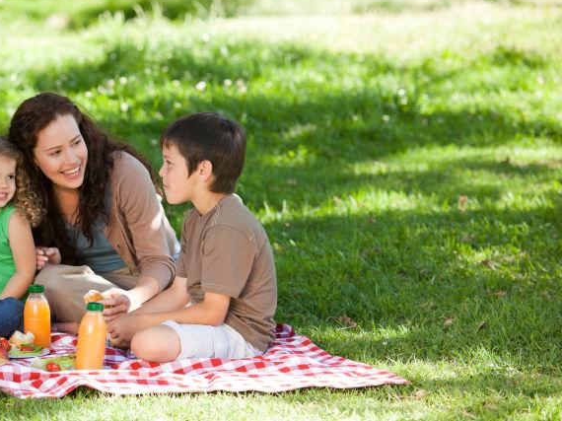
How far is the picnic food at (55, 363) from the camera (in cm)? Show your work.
Edges: (31, 365), (75, 361)
True span: about 17.7 cm
Apparent span = sqrt((75 - 31)^2 + (365 - 361)^2) = 44 px
Focal length: about 1890 px
Depth = focal length * true span / apparent span = 1890 * 17.7 / 44 = 760.3 cm
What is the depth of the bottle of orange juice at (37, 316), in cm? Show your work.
Edges: (37, 284), (37, 347)
True span: about 26.8 cm
Apparent span = 347 - 284 = 63 px
Depth = focal length * true span / apparent span = 1890 * 26.8 / 63 = 804.0 cm
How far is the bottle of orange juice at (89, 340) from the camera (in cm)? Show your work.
Edges: (95, 301), (89, 370)
True span: about 26.6 cm
Apparent span = sqrt((95 - 89)^2 + (370 - 301)^2) = 69 px
Depth = focal length * true span / apparent span = 1890 * 26.6 / 69 = 728.6 cm
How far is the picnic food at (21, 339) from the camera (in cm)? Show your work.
Edges: (8, 340), (33, 340)
True span: about 10.6 cm
Apparent span = 33 - 8 = 25 px
Depth = focal length * true span / apparent span = 1890 * 10.6 / 25 = 801.4 cm
